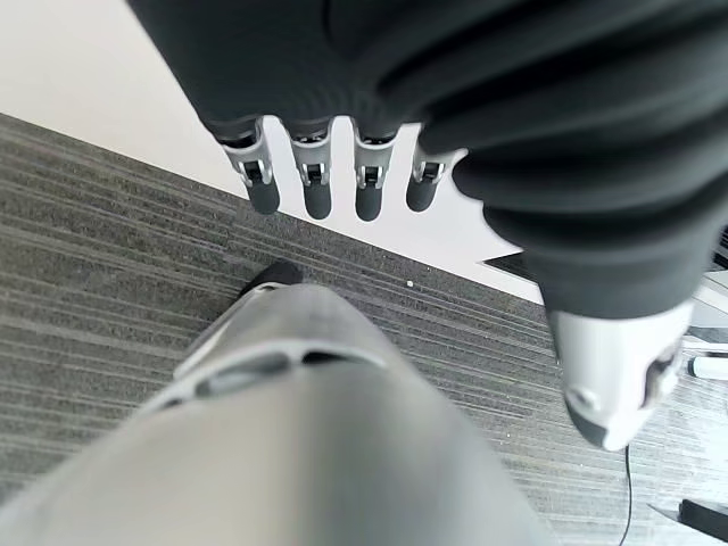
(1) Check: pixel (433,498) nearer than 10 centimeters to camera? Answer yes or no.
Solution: Yes.
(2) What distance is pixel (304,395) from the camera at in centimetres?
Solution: 9.6
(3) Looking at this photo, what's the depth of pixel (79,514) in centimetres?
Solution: 7.1
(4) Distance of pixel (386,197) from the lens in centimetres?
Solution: 46.1
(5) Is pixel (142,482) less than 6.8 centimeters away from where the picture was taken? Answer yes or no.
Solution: No.
